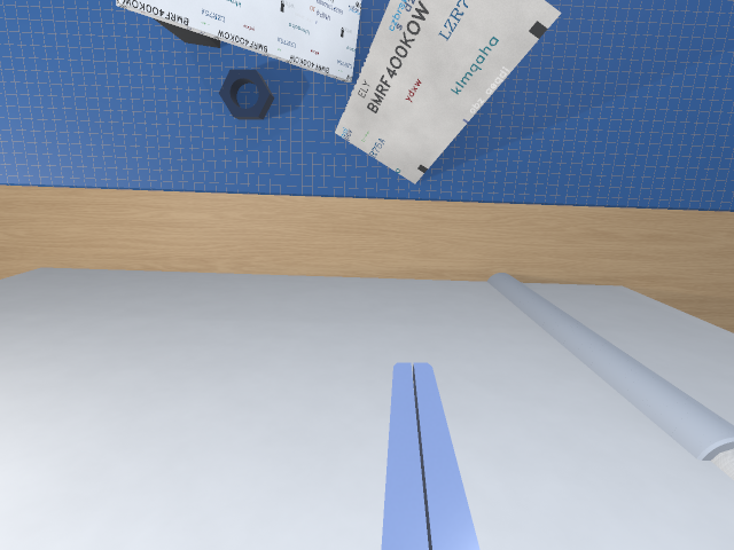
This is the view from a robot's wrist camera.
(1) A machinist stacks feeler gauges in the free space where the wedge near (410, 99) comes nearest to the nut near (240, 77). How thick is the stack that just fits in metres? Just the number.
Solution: 0.06
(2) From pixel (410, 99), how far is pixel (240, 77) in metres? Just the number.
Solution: 0.15
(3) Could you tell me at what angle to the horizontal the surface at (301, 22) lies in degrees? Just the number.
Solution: 41
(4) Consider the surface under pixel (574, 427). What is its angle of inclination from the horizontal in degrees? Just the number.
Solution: 90
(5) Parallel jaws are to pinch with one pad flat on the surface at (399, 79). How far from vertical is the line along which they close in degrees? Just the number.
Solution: 54
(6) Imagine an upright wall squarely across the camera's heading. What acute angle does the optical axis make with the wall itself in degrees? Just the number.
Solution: 14
